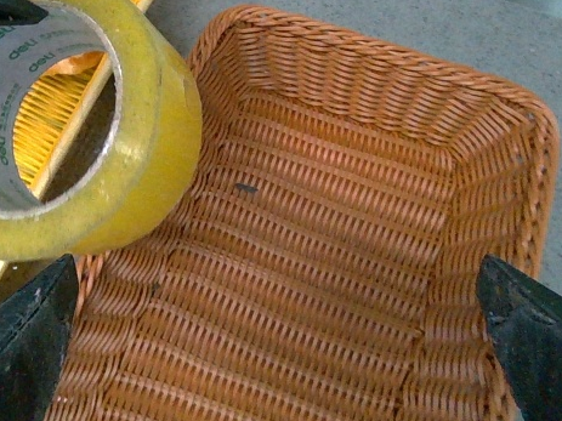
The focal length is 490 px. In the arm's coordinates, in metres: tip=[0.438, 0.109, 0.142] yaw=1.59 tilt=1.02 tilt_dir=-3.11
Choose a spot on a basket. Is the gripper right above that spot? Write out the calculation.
Basket: at (296, 307)
Where the gripper would land: (245, 368)
Error right in the picture ≈ 0.033 m
Error up in the picture ≈ 0.036 m
Picture right, in the arm's axes = (cos(yaw), sin(yaw)) = (cos(1.59), sin(1.59)) = (-0.019, 1.000)
Picture up, in the arm's axes = (-sin(yaw), cos(yaw)) = (-1.000, -0.019)
Move = error right × picture right + error up × picture up = 0.033 × (-0.019, 1.000) + 0.036 × (-1.000, -0.019) = (-0.037, 0.032) m
Target = tip + move = (0.438, 0.109) + (-0.037, 0.032) = (0.401, 0.141) m
Length of the move = √((-0.037)² + 0.032²) = 0.049 m
Lined up (within 0.02 m)? 0.049 ≥ 0.02, so no
